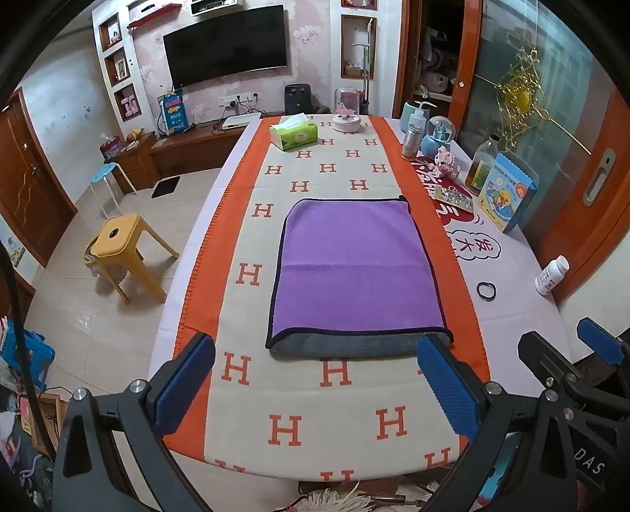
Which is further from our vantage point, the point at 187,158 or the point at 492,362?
the point at 187,158

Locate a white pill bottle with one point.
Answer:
(551,273)

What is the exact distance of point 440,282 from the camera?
1.368 feet

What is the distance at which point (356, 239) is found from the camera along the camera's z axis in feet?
1.55

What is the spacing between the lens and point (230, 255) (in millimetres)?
465

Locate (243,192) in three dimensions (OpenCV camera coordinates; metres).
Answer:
(-0.180, -0.191, 0.584)

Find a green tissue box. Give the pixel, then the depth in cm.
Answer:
(293, 131), 67.4 cm

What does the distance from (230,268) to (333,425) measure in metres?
0.33

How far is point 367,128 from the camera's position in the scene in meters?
0.82

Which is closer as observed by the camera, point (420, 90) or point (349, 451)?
point (349, 451)

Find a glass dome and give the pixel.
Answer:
[347, 110]

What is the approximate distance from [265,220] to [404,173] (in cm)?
42.2

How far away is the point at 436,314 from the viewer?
14.74 inches

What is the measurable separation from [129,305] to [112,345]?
0.31 m

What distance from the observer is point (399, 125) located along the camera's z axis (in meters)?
0.86

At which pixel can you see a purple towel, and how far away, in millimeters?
[350, 264], 440 millimeters

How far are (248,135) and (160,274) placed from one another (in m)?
1.08

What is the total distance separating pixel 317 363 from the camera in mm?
341

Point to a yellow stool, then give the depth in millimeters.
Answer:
(121,244), 919 millimeters

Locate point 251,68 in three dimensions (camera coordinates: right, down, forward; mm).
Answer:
(-539, -1727, 1537)

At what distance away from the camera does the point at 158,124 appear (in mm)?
1822

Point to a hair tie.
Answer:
(486,291)

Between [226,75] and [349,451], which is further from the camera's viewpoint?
[226,75]
